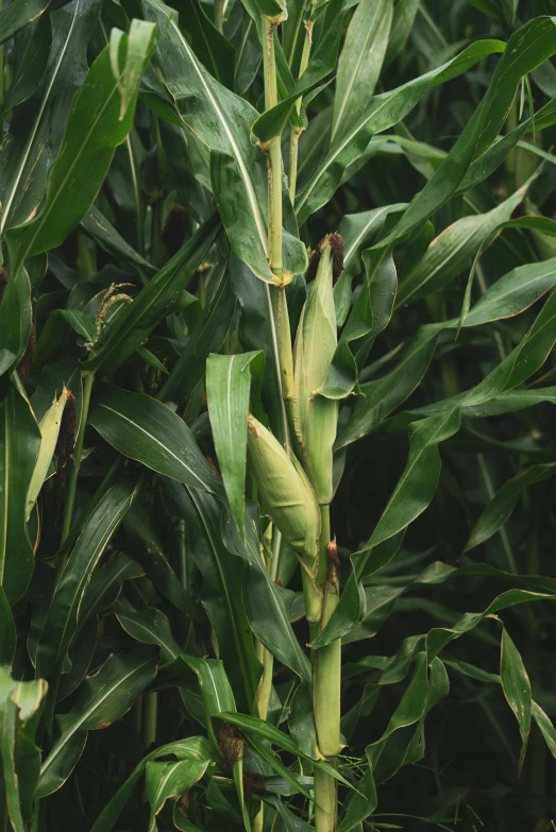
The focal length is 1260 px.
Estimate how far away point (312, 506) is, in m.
1.300
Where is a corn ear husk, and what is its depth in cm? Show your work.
Position in the image: (315, 378)
Opposite edges: (319, 502), (327, 238)
Apparent size = √((327 - 319)² + (502 - 238)²) = 264 px
Real size ≈ 27.5 cm
Depth = focal length × real size / apparent size = 1260 × 27.5 / 264 = 131.2 cm
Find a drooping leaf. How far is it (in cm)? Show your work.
Position in the image: (85, 148)
Opposite edges: (15, 273), (145, 22)
Apparent size = √((145 - 15)² + (273 - 22)²) = 283 px
Real size ≈ 26.0 cm
Depth = focal length × real size / apparent size = 1260 × 26.0 / 283 = 115.8 cm
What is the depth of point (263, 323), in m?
1.328
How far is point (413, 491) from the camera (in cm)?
133.2
